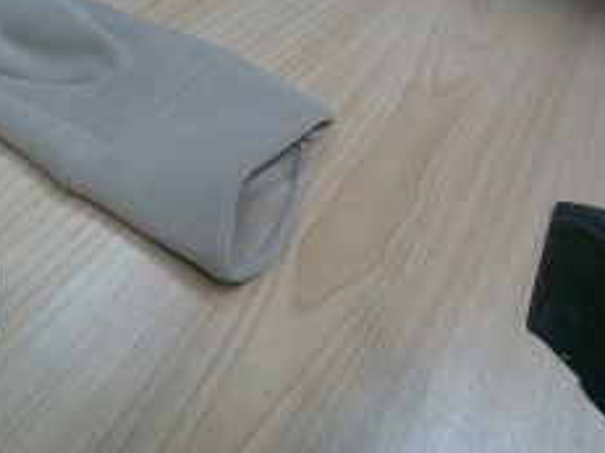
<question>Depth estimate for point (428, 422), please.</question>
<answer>14.3cm</answer>
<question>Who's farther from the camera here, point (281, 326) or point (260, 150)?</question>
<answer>Point (260, 150)</answer>
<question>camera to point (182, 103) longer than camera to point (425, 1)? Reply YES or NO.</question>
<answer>NO</answer>
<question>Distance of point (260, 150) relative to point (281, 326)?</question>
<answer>6.0cm</answer>
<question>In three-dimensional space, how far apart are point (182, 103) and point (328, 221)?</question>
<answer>6.7cm</answer>
